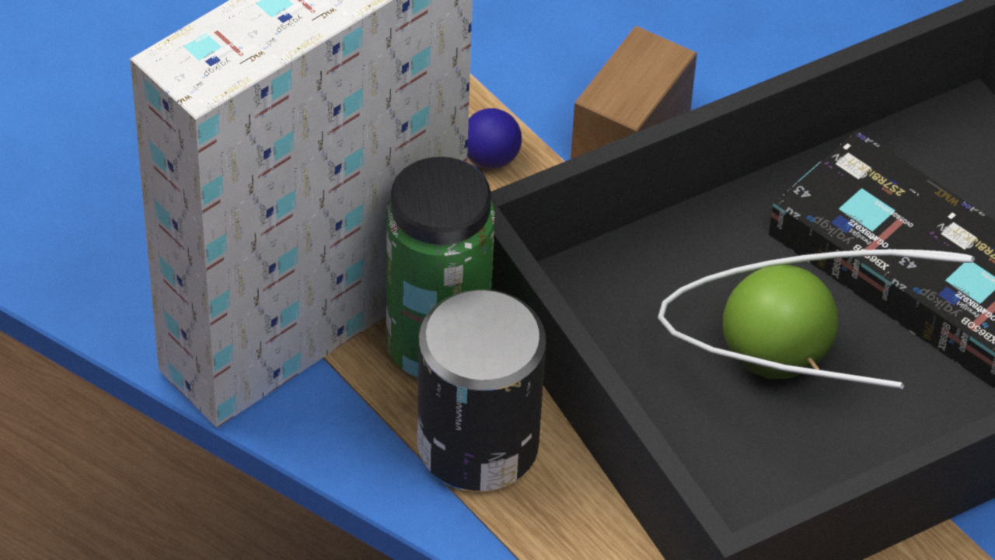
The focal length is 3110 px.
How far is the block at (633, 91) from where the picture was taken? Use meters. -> 2.00
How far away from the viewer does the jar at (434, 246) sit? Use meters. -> 1.83
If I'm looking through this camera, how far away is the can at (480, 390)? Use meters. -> 1.79
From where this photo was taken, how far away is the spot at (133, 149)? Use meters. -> 2.04
